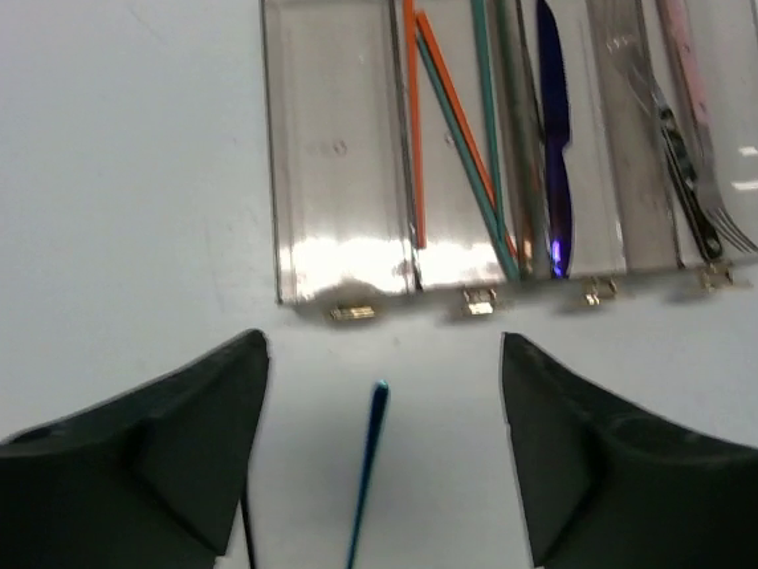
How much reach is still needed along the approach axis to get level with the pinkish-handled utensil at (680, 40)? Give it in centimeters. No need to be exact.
30 centimeters

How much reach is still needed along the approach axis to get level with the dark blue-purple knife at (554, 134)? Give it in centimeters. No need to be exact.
23 centimeters

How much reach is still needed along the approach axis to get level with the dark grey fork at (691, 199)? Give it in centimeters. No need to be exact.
20 centimeters

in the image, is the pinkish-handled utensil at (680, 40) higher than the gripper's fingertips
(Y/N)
Y

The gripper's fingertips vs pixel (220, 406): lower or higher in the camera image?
higher

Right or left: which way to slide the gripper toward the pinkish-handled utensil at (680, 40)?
right

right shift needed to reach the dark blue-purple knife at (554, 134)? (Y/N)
Y

